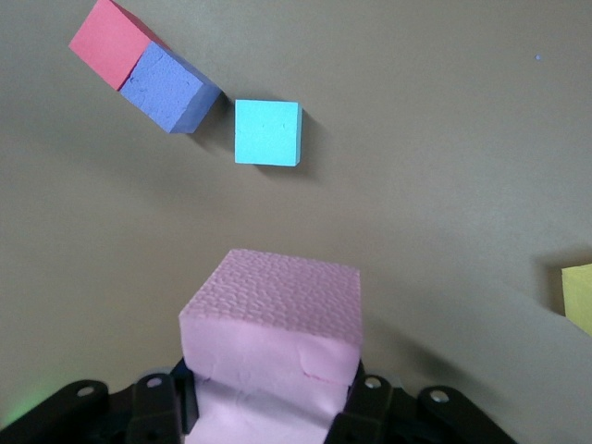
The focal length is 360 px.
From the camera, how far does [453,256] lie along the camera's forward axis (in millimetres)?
417

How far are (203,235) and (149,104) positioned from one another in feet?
0.525

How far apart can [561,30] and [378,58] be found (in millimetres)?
180

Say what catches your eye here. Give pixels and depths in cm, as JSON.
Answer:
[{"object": "pink block", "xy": [274, 333], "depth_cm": 10.8}]

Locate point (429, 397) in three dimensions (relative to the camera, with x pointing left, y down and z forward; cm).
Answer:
(-4.0, 5.2, 10.8)

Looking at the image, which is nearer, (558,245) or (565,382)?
(558,245)

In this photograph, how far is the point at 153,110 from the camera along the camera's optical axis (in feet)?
1.119

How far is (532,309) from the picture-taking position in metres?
0.426

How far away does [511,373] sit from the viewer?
0.448 metres

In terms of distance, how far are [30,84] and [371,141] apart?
0.390 m

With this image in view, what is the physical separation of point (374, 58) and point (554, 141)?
0.213 meters

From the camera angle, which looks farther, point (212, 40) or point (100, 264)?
point (100, 264)

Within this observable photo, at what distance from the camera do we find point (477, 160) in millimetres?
390

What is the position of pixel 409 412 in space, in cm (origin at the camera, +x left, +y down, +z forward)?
(-3.3, 5.6, 10.8)

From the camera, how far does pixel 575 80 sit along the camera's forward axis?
36.5 centimetres

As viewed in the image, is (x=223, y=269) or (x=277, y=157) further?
(x=277, y=157)

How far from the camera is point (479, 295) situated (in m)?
0.427

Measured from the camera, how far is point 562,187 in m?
0.391
